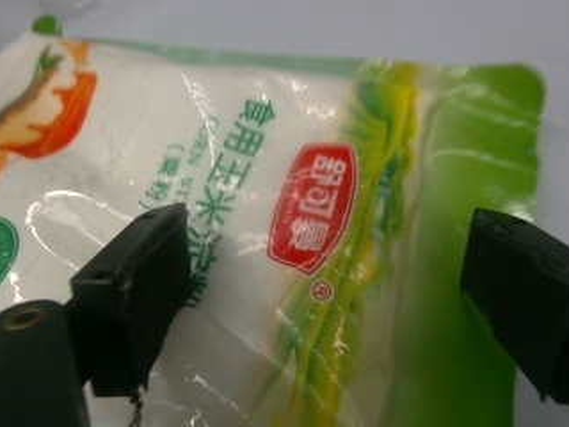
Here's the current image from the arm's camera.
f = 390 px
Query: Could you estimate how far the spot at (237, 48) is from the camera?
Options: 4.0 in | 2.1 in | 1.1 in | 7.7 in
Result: 7.7 in
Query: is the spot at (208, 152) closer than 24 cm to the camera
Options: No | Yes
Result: Yes
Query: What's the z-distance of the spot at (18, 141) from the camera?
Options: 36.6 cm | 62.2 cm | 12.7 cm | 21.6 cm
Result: 12.7 cm
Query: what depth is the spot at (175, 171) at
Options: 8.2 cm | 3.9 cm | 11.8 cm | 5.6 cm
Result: 11.8 cm
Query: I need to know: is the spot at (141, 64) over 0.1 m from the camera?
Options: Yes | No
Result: Yes
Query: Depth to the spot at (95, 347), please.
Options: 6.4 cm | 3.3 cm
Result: 6.4 cm
